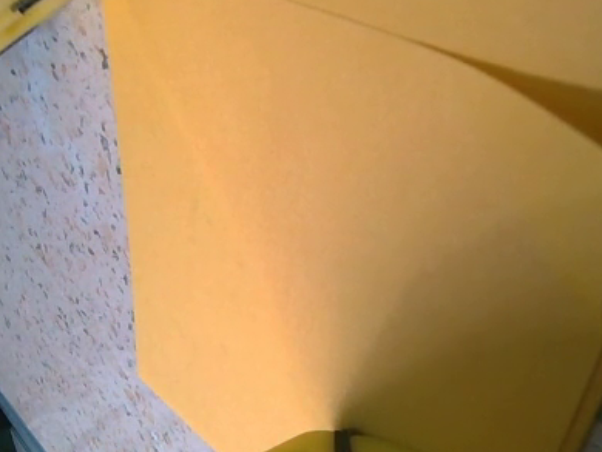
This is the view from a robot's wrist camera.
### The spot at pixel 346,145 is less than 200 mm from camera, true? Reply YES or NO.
YES

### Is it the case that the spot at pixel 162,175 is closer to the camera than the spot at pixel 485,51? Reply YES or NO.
NO

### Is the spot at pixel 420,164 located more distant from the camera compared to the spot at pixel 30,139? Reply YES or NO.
NO

